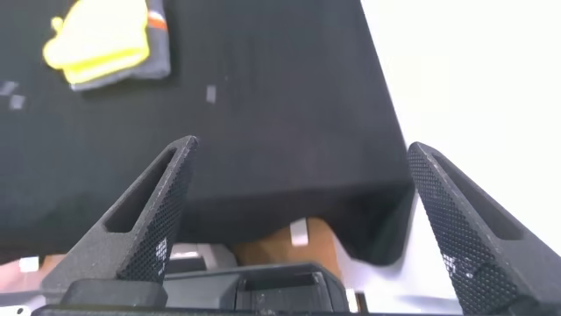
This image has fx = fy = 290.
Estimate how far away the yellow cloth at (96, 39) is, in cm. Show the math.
Real size: about 14.2 cm
Endpoints: (47, 43), (145, 37)
Apparent size = sqrt((145 - 47)^2 + (43 - 37)^2) = 98 px
Distance from the camera = focal length * real size / apparent size = 290 * 14.2 / 98 = 42.0 cm
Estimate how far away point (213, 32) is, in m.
0.523
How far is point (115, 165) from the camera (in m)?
0.414
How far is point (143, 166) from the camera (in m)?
0.414
